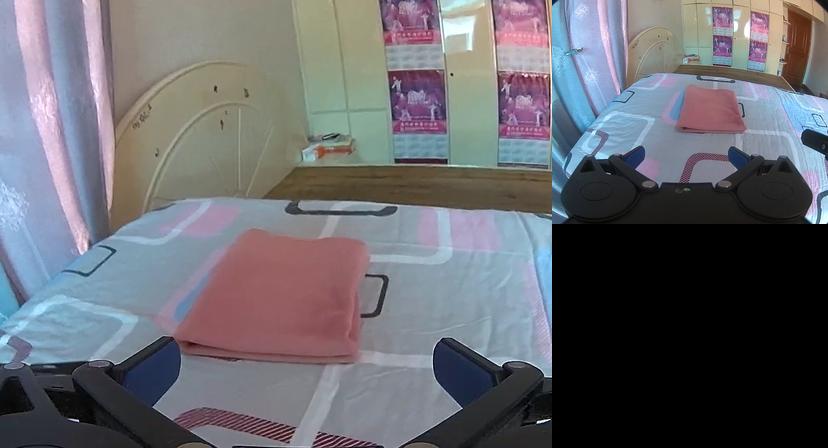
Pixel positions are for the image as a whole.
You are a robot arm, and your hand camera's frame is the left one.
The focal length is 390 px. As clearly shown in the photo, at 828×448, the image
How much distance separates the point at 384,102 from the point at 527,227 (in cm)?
208.3

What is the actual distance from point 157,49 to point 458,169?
66.17 inches

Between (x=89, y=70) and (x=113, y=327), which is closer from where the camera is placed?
(x=113, y=327)

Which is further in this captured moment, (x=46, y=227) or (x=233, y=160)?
(x=233, y=160)

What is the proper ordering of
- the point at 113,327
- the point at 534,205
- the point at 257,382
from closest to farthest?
the point at 257,382 → the point at 113,327 → the point at 534,205

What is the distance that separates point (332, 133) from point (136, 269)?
7.443ft

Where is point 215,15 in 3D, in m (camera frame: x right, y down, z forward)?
(-0.304, -1.001, 1.649)

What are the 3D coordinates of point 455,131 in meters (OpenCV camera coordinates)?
(1.212, -0.650, 2.395)

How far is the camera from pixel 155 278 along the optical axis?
0.692 meters

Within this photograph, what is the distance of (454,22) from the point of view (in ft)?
6.834

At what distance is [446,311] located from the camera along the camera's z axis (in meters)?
0.489

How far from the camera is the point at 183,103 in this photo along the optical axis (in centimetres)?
143.4

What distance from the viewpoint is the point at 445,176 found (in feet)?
6.400

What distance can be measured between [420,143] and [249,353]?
2414mm

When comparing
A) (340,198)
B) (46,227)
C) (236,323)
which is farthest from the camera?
(340,198)

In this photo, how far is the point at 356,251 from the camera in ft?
2.022

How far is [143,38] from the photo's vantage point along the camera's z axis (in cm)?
125.0

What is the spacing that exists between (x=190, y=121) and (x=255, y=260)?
1009 millimetres

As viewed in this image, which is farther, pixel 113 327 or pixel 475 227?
pixel 475 227

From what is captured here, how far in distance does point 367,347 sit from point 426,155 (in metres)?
2.378

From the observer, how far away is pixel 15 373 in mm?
70

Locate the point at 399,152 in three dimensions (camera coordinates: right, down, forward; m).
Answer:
(0.867, -0.520, 2.618)

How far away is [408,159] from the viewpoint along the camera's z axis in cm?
261.3
